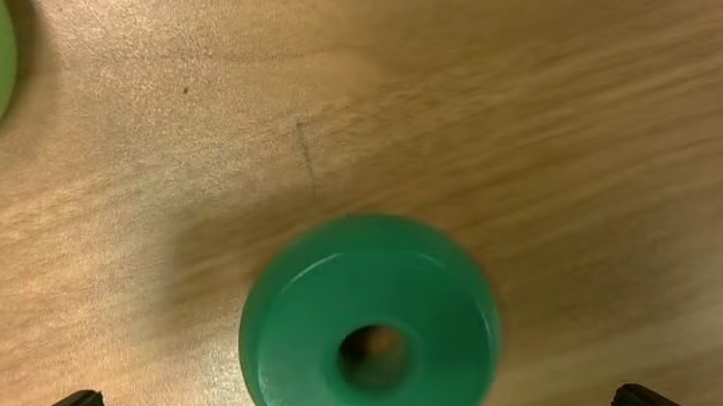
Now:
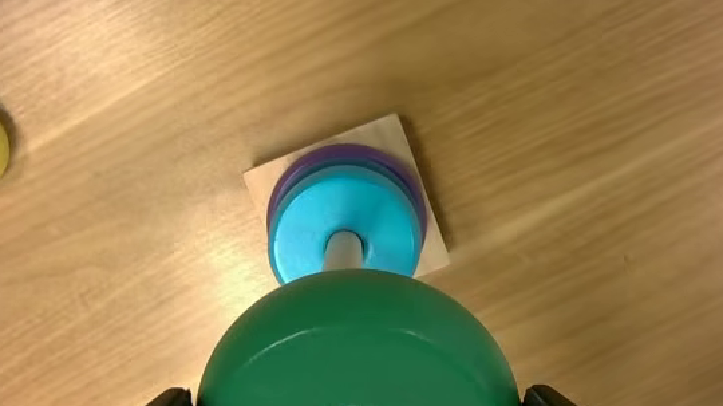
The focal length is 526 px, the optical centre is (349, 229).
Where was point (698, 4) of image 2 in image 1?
out of view
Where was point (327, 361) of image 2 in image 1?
moved
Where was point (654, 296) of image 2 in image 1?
out of view
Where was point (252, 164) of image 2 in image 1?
out of view
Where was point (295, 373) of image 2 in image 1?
moved
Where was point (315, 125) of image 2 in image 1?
out of view
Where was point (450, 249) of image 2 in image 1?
out of view
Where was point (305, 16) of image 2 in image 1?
out of view
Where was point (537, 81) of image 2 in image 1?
out of view
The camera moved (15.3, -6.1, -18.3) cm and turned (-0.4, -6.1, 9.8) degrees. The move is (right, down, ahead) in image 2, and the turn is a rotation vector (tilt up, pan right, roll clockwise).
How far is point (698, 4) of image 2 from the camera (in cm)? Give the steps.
Same point in image 1: out of view, so can't triangulate
Depth ≈ 26.4 cm
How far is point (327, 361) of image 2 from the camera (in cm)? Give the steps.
Same point in image 1: it moved, so can't triangulate
Depth ≈ 8.4 cm
